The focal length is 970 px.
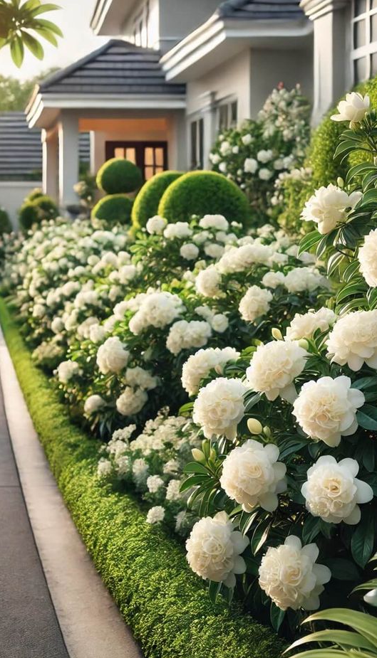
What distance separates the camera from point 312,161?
9484 millimetres

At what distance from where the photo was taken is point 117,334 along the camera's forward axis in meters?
6.90

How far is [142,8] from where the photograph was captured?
24.9m

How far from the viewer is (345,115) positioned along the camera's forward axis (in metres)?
3.77

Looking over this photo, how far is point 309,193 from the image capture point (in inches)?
369

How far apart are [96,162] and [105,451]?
20.7 m

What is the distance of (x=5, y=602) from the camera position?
16.2 feet

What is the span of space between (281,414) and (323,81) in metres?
8.50

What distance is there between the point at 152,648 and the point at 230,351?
1.41m

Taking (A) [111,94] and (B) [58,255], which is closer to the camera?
(B) [58,255]

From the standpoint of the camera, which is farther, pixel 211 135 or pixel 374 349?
pixel 211 135

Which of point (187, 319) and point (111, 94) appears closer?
point (187, 319)

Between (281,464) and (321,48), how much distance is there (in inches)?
357

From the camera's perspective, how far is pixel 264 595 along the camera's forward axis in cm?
383

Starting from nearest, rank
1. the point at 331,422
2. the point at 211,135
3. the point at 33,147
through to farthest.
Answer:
the point at 331,422
the point at 211,135
the point at 33,147

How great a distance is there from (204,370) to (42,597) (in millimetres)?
1508

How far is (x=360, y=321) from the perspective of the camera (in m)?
3.43

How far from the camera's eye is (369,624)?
281cm

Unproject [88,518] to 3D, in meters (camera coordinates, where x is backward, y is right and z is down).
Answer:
(-5.68, -0.58, 1.10)

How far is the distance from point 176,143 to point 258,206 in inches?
302

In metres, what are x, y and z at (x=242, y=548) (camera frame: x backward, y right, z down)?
(-3.64, 0.20, 0.82)

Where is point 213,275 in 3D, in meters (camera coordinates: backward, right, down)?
(-6.33, 0.16, -0.35)

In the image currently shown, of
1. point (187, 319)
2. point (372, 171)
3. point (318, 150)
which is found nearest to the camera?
point (372, 171)
